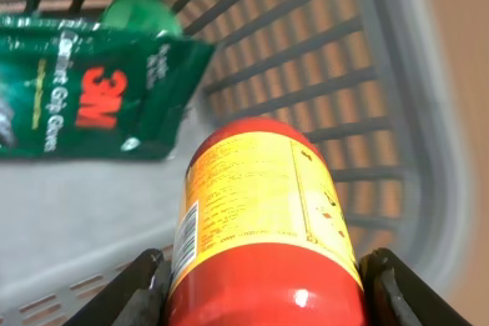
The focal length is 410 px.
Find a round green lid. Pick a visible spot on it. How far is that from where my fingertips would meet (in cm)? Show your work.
Where the fingertips would meet: at (265, 271), depth: about 9.5 cm
Round green lid: at (136, 13), depth: about 31.9 cm
Ahead = object depth - fingertip depth = 31.9 - 9.5 = 22.4 cm
Right of the fingertips: about -10.4 cm
Down from the fingertips: about -12.5 cm
Distance = sqrt(ahead^2 + right^2 + down^2) = sqrt(22.4^2 + (-10.4)^2 + (-12.5)^2) = 27.7 cm
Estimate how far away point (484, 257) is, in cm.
52.8
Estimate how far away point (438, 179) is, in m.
0.253
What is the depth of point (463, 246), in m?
0.242
